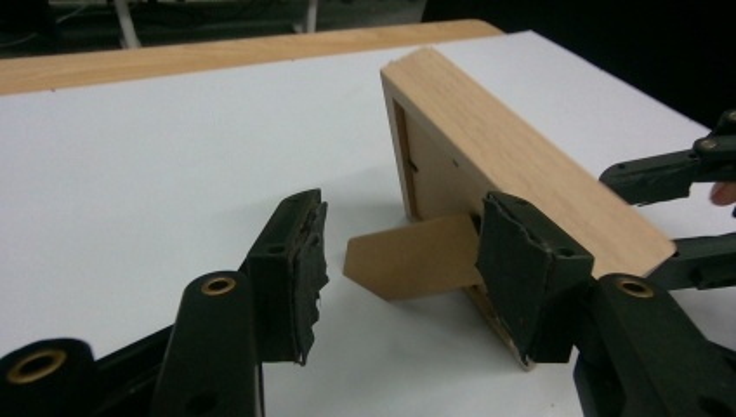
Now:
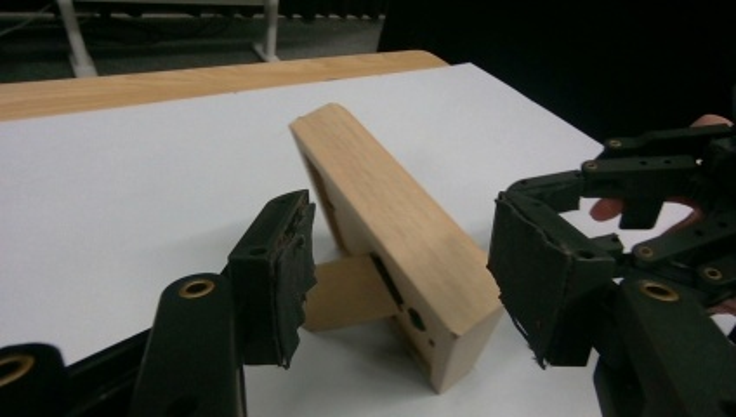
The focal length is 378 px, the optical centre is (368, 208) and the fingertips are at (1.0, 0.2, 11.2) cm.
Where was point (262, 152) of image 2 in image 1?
[325, 117]
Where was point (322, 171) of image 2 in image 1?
[419, 118]
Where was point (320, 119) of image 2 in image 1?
[414, 63]
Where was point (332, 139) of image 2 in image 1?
[431, 84]
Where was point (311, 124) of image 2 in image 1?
[405, 68]
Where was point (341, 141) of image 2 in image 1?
[441, 85]
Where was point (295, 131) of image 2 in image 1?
[387, 76]
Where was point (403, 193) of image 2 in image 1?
[522, 139]
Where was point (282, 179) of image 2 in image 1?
[346, 144]
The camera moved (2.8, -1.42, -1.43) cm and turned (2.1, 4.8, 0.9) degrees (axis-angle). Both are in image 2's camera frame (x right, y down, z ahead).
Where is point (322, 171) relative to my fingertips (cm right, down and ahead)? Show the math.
In image 1: (419, 118)
Lens distortion: small
Without the rotation = (419, 118) rotated by (-2.1, -4.8, -0.9) degrees = (385, 133)
Disparity in x = 385 - 322 = 63 px
Pixels from centre = 385 - 368 = 17 px
Depth = (focal length * move right - pixels from centre * move ahead) / disparity = (378 * 2.8 - 17 * (-1.43)) / 63 = (1058.4 - (-24.31)) / 63 = 1082.71 / 63 = 17.2 cm
Right of the camera = (x - centre x) * depth / focal length = (322 - 368) * 17.2 / 378 = -2.1 cm
Down from the camera = (y - centre y) * depth / focal length = (171 - 208) * 17.2 / 378 = -1.7 cm
From the fingertips = (right, down, depth) - fingertips = (-2.1, -1.7, 17.2) - (1.0, 0.2, 11.2) = (-3.1, -1.9, 6.0) cm
Between the fingers? no
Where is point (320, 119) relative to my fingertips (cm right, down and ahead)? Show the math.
In image 1: (414, 63)
Lens distortion: small
Without the rotation = (414, 63) rotated by (-2.1, -4.8, -0.9) degrees = (380, 79)
Disparity in x = 380 - 320 = 60 px
Pixels from centre = 380 - 368 = 12 px
Depth = (focal length * move right - pixels from centre * move ahead) / disparity = (378 * 2.8 - 12 * (-1.43)) / 60 = (1058.4 - (-17.16)) / 60 = 1075.56 / 60 = 17.9 cm
Right of the camera = (x - centre x) * depth / focal length = (320 - 368) * 17.9 / 378 = -2.3 cm
Down from the camera = (y - centre y) * depth / focal length = (119 - 208) * 17.9 / 378 = -4.2 cm
From the fingertips = (right, down, depth) - fingertips = (-2.3, -4.2, 17.9) - (1.0, 0.2, 11.2) = (-3.3, -4.4, 6.7) cm
Between the fingers? no
